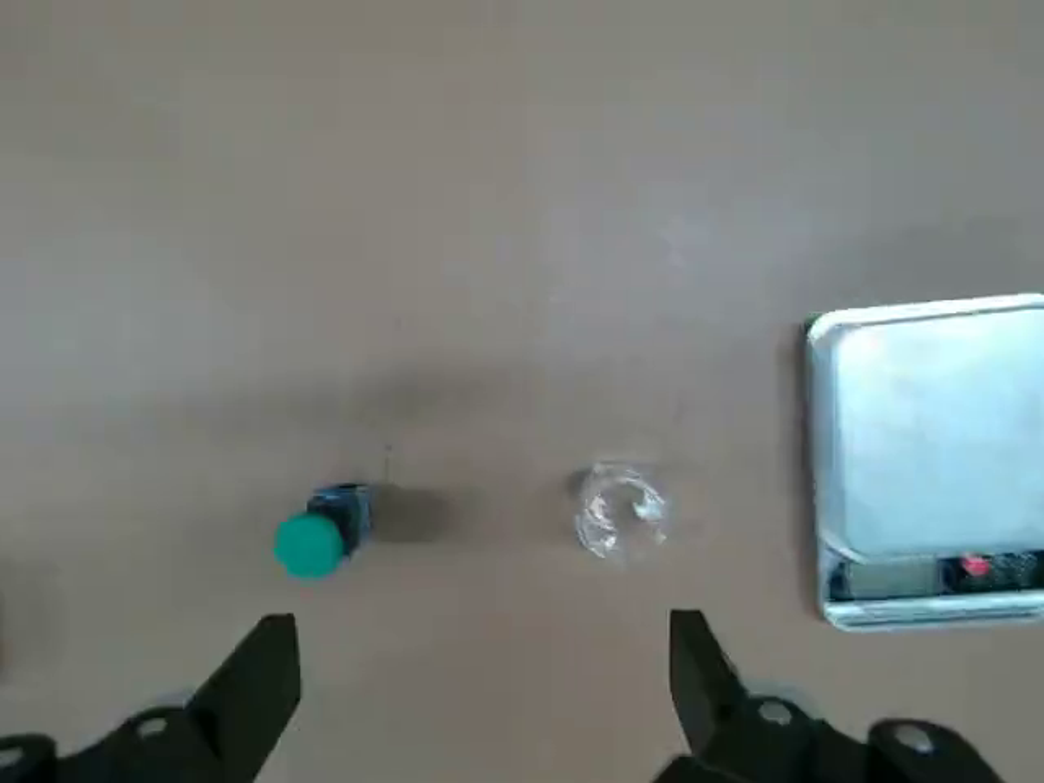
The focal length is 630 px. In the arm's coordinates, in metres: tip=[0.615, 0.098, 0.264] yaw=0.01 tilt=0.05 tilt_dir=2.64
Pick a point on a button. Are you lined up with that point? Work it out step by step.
Button: pixel (318, 539)
Spot straight below the gripper: (531, 443)
Offset right in the image ~ -0.113 m
Offset up in the image ~ -0.040 m
Image right, in the arm's axes = (cos(yaw), sin(yaw)) = (cos(0.01), sin(0.01)) = (1.000, 0.010)
Image up, in the arm's axes = (-sin(yaw), cos(yaw)) = (-0.010, 1.000)
Move = offset right * image right + offset up * image up = -0.113 * (1.000, 0.010) + (-0.040) * (-0.010, 1.000) = (-0.113, -0.041) m
Target = tip + move = (0.615, 0.098) + (-0.113, -0.041) = (0.502, 0.057) m
Length of the move = sqrt((-0.113)**2 + (-0.041)**2) = 0.120 m
Lined up (within 0.02 m)? 0.120 >= 0.02, so no
